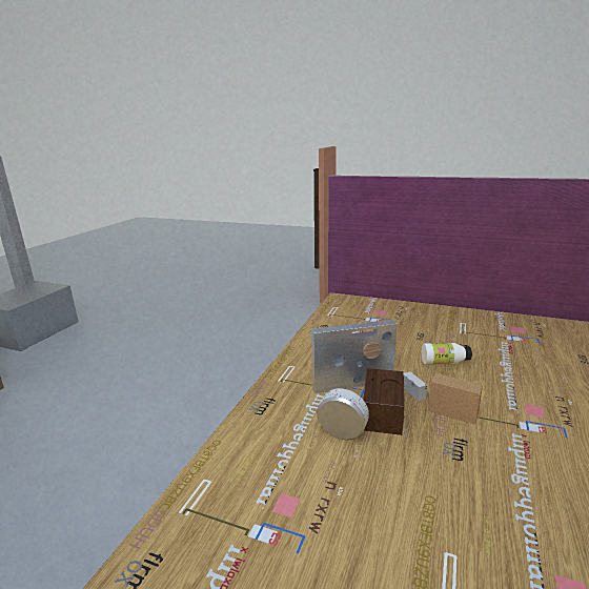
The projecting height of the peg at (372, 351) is 0.6 centimeters.
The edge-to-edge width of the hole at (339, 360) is 2.5 centimeters.
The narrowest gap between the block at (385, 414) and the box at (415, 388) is 2.1 centimeters.
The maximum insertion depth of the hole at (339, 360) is 1.1 centimeters.
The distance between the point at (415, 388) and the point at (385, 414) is 12.7 centimeters.
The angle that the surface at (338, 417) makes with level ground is 90°.
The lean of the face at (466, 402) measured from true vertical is 0°.
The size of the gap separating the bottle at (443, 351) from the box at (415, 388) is 8.3 centimeters.
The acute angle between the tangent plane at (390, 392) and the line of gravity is 85°.
